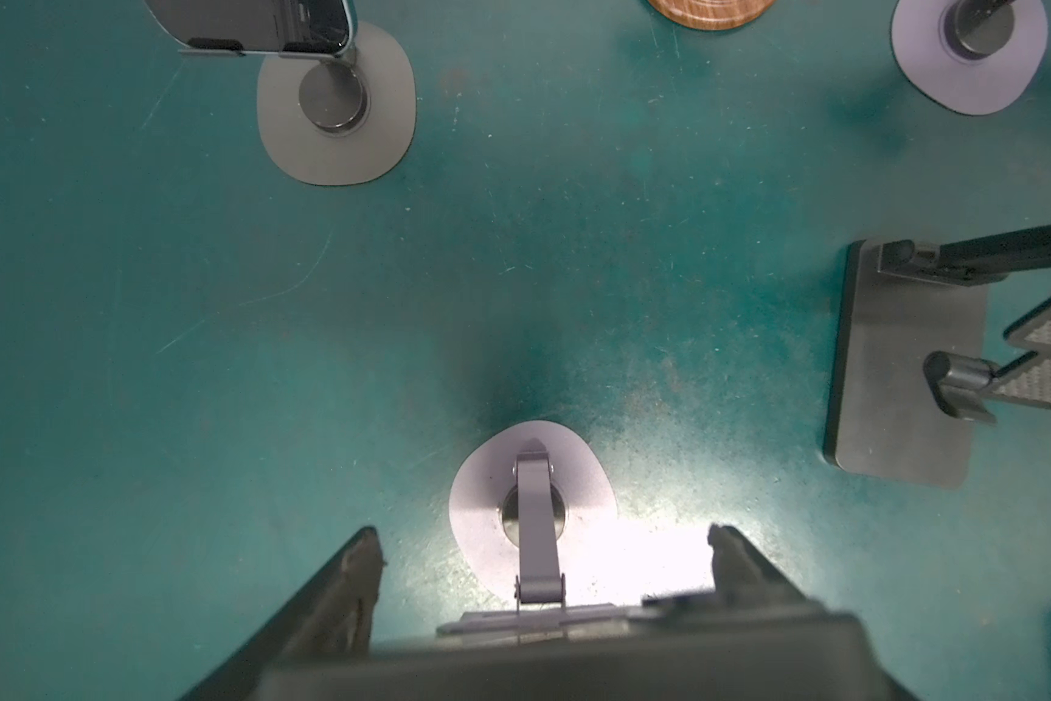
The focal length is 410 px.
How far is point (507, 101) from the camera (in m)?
0.220
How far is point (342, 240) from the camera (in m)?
0.216
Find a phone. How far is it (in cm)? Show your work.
Location: (244, 12)
Endpoints: (153, 14), (354, 14)
Size in the image = 354 - 153 = 201 px
True size ~ 7.3 cm
Depth = focal length * true size / size in the image = 410 * 7.3 / 201 = 14.9 cm
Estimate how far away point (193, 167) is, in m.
0.215
